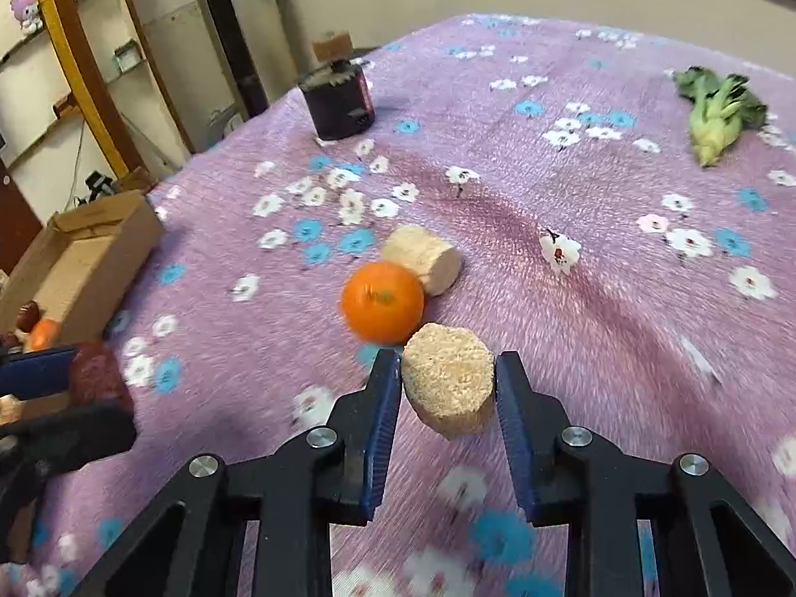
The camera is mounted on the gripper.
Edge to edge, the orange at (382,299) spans 1.5 inches.
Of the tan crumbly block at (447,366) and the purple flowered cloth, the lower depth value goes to the tan crumbly block.
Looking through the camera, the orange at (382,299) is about 6.7 inches away.
